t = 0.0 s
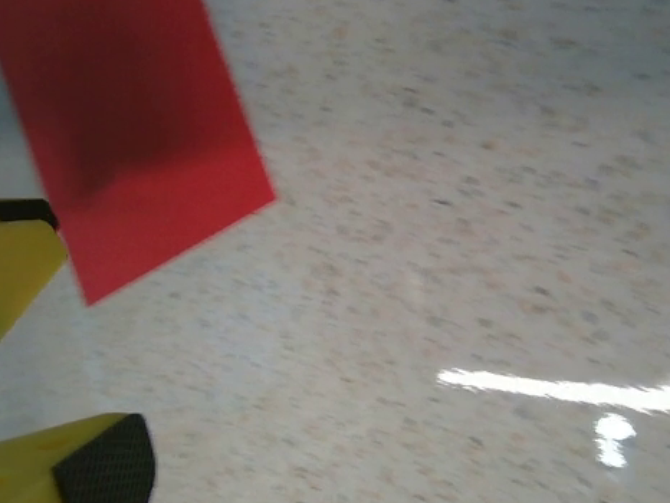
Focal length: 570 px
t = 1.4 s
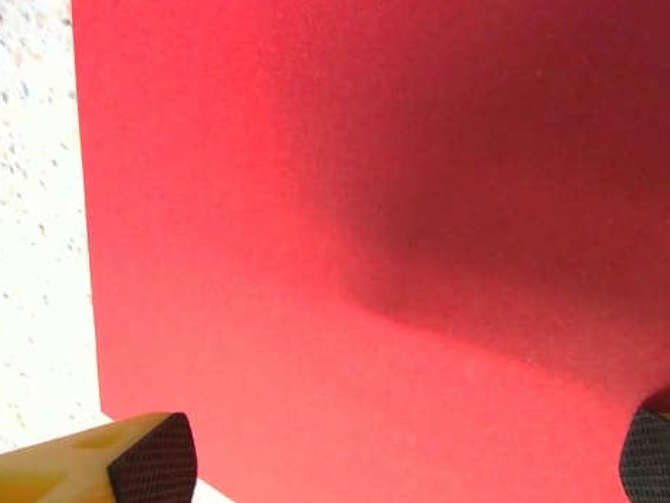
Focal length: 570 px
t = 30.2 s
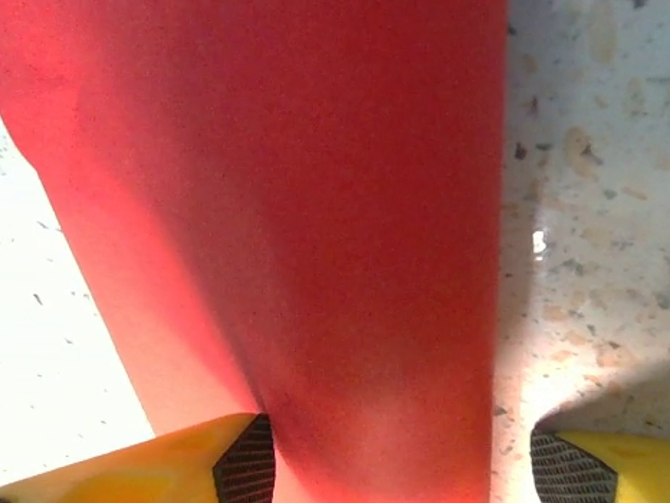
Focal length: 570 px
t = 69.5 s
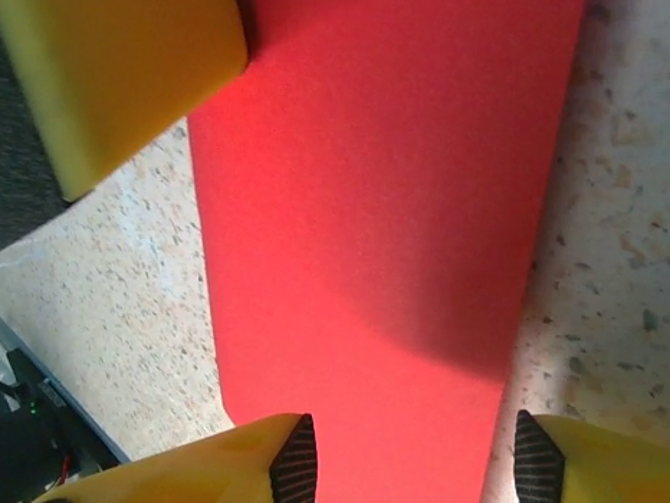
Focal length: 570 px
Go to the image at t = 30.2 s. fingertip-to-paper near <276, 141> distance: 54 mm.
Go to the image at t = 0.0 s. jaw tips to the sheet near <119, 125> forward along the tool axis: 188 mm.
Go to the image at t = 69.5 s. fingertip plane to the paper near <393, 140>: 26 mm.
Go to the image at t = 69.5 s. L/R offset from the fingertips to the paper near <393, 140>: 4 mm to the left.
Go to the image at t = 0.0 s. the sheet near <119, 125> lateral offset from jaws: 137 mm to the left.
